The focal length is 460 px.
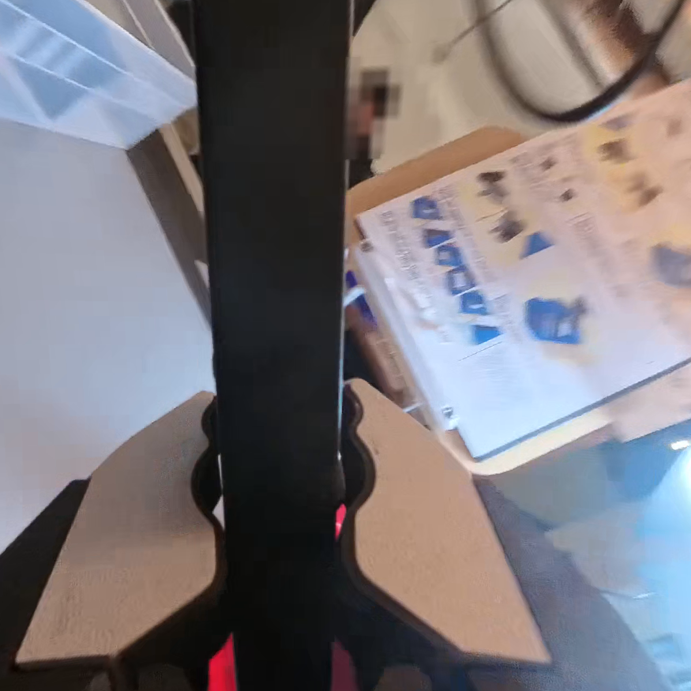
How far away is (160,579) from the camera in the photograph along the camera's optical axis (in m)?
0.063

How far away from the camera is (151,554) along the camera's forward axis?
6.8 centimetres

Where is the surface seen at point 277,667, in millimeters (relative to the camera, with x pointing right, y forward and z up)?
(-13, 77, -62)

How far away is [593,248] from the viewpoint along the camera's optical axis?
0.559 m

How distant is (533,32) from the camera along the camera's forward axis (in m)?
4.780

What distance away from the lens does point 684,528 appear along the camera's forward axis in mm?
570

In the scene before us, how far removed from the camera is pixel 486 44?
4.659m

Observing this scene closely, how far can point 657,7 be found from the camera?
3.094m

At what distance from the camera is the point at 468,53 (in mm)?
4862

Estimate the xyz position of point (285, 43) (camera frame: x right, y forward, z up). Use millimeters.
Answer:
(-8, 59, 33)

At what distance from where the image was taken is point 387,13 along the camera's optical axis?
504.6cm

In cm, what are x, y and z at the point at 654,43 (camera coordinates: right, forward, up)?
(88.2, 171.9, 84.2)
